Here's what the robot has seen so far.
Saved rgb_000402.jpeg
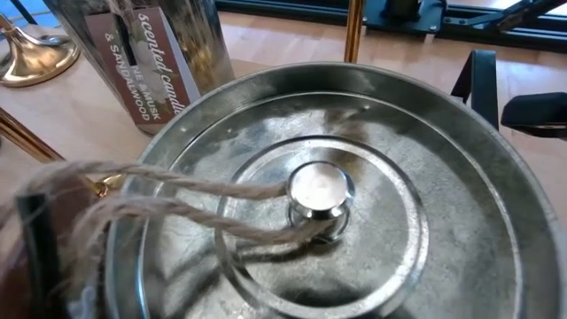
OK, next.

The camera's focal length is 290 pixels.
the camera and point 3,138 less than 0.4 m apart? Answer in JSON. {"estimate": true}
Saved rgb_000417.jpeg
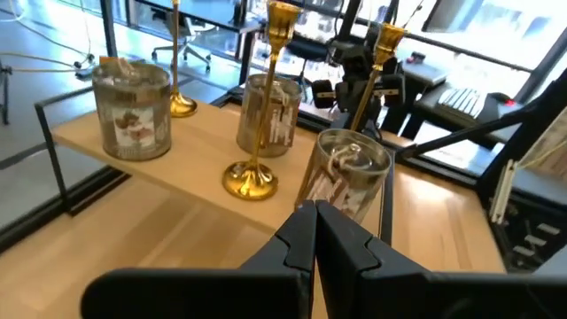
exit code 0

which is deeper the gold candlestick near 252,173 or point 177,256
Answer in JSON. {"estimate": "point 177,256"}
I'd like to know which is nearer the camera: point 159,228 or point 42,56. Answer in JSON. {"estimate": "point 159,228"}
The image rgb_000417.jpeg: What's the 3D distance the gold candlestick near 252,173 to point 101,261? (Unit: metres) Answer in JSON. {"estimate_m": 0.240}
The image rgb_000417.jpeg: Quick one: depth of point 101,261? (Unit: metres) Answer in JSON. {"estimate_m": 0.373}
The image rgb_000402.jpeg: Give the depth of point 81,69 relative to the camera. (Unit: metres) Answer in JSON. {"estimate_m": 0.238}
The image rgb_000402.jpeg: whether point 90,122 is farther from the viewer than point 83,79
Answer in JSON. {"estimate": false}
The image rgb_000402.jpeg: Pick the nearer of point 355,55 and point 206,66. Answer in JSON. {"estimate": "point 355,55"}
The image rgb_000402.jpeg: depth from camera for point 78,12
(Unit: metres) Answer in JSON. {"estimate_m": 0.118}
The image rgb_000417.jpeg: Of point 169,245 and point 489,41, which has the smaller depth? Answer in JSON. {"estimate": "point 169,245"}
